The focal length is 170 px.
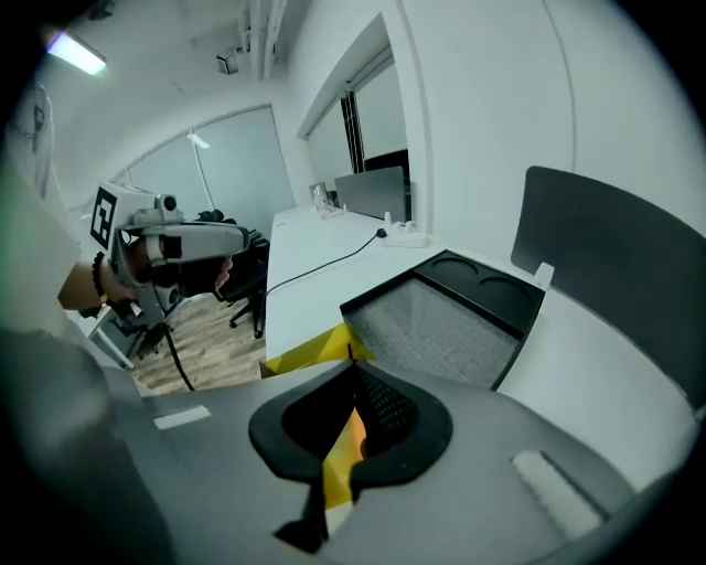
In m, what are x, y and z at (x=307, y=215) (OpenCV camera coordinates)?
(-0.423, -0.555, 1.393)

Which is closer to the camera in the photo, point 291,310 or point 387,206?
point 291,310

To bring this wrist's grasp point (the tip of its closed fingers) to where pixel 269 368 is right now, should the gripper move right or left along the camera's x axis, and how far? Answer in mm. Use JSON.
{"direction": "left", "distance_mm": 118}

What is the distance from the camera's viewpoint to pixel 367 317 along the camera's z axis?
0.234 m

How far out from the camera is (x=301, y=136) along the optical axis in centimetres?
187.0

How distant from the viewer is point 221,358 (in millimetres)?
1114

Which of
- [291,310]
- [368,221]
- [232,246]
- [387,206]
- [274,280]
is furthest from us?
[368,221]

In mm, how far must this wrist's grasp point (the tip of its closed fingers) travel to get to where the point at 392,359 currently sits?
92

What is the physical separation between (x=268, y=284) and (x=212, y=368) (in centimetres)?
128.3

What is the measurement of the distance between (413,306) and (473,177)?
496 millimetres

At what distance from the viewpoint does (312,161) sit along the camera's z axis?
80.83 inches

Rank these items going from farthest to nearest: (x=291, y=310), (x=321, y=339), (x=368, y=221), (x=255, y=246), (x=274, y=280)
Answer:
(x=255, y=246), (x=368, y=221), (x=274, y=280), (x=291, y=310), (x=321, y=339)

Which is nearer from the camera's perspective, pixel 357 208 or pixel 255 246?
pixel 357 208

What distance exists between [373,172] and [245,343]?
5.174 ft

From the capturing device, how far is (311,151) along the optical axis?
1956 mm

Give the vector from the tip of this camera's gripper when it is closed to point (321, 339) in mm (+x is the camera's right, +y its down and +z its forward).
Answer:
(-44, 41, 137)

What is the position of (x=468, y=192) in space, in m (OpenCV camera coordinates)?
(0.376, -0.285, 0.453)

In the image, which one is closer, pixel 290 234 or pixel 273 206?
pixel 290 234

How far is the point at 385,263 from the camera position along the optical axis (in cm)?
47.4

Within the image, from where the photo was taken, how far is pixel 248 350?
45.91 inches

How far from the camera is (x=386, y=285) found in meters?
0.269

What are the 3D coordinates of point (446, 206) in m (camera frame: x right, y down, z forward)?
(0.347, -0.272, 0.558)

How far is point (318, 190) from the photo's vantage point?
1.031 meters

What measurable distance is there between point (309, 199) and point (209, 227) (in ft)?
8.591

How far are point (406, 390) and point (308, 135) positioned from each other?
2776 millimetres

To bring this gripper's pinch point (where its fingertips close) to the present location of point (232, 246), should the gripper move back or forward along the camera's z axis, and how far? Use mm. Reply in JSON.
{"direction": "forward", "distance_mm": 25}

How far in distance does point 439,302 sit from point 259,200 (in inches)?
103.91
